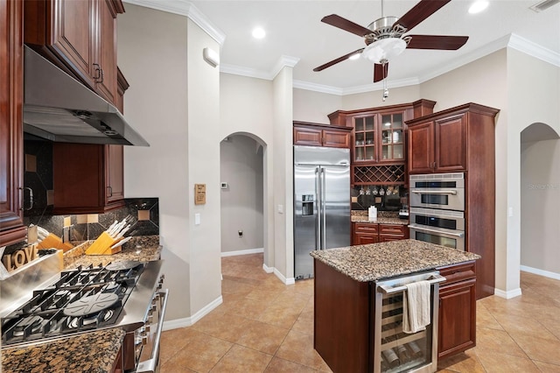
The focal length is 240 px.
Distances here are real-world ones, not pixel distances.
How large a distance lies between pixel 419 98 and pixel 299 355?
4557 mm

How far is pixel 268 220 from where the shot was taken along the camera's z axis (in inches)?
165

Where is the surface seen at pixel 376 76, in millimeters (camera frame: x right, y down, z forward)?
(1068, -1213, 2701)

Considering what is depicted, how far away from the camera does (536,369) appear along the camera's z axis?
198cm

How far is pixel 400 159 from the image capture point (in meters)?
4.22

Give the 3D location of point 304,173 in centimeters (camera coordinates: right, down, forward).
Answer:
(38, -20, 386)

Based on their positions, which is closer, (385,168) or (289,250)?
(289,250)

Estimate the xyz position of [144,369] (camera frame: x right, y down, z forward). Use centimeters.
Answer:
(-67, 91, 121)

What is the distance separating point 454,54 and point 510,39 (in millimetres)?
618

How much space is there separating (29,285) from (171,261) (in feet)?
3.98

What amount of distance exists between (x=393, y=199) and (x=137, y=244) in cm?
419

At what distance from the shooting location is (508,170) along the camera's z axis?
320 cm

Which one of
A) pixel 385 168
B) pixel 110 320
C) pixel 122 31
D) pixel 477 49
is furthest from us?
pixel 385 168

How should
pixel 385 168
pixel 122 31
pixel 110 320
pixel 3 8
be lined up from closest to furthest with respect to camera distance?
1. pixel 3 8
2. pixel 110 320
3. pixel 122 31
4. pixel 385 168

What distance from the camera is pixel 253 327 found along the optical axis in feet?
8.46

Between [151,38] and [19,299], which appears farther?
[151,38]

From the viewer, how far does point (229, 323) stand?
2.66 meters

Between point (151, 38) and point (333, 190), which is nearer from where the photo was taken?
point (151, 38)

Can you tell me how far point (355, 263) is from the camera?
180 cm

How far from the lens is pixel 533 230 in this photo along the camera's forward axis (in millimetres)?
4043

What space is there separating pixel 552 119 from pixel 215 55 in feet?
15.9

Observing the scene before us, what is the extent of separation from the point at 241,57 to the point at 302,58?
92 centimetres

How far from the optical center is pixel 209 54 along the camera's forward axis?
289cm
